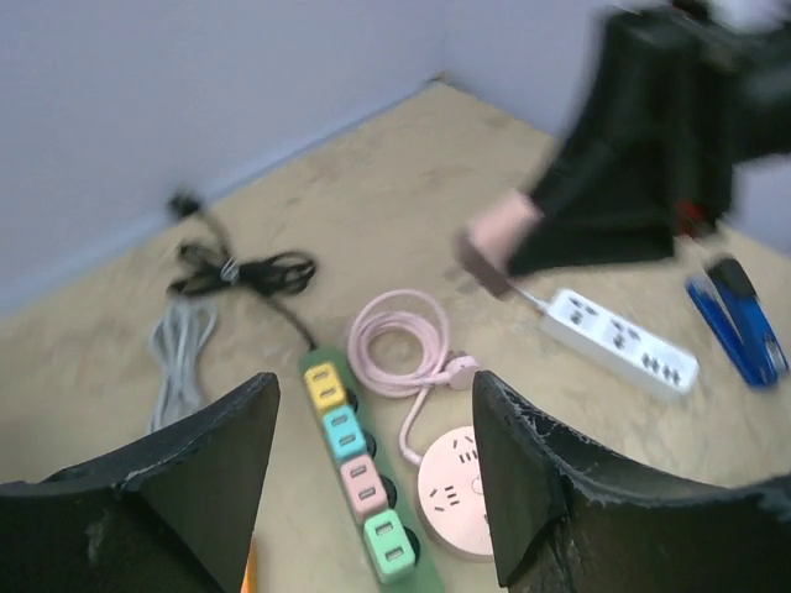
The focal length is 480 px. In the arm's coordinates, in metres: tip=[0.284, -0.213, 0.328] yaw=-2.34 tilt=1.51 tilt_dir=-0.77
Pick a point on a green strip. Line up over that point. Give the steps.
Green strip: at (429, 575)
Going straight down, the gripper lands at: (373, 552)
Offset right in the image ≈ 0.045 m
Offset up in the image ≈ -0.005 m
Image right, in the arm's axes = (cos(yaw), sin(yaw)) = (cos(-2.34), sin(-2.34)) = (-0.696, -0.718)
Image up, in the arm's axes = (-sin(yaw), cos(yaw)) = (0.718, -0.696)
Move = offset right · image right + offset up · image up = 0.045 · (-0.696, -0.718) + (-0.005) · (0.718, -0.696) = (-0.035, -0.029) m
New position = tip + move = (0.284, -0.213) + (-0.035, -0.029) = (0.249, -0.242) m
Length of the move = √((-0.035)² + (-0.029)²) = 0.045 m
Lined up to begin with (within 0.02 m)? 0.045 ≥ 0.02, so no
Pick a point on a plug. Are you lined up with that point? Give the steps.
Plug: at (391, 550)
Going straight down, the gripper lands at: (373, 552)
Offset right in the image ≈ 0.013 m
Offset up in the image ≈ 0.002 m
Image right, in the arm's axes = (cos(yaw), sin(yaw)) = (cos(-2.34), sin(-2.34)) = (-0.696, -0.718)
Image up, in the arm's axes = (-sin(yaw), cos(yaw)) = (0.718, -0.696)
Move = offset right · image right + offset up · image up = 0.013 · (-0.696, -0.718) + 0.002 · (0.718, -0.696) = (-0.008, -0.011) m
New position = tip + move = (0.284, -0.213) + (-0.008, -0.011) = (0.276, -0.224) m
Length of the move = √((-0.008)² + (-0.011)²) = 0.014 m
Lined up (within 0.02 m)? 0.014 < 0.02, so yes
